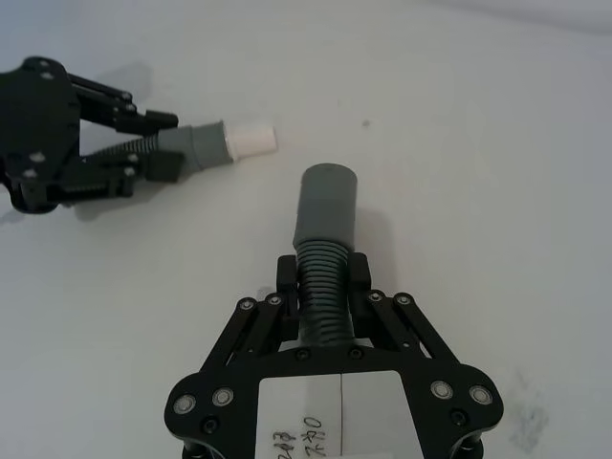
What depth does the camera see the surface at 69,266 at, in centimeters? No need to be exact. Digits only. 19
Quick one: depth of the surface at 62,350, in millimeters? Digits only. 168
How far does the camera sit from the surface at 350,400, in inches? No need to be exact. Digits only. 4
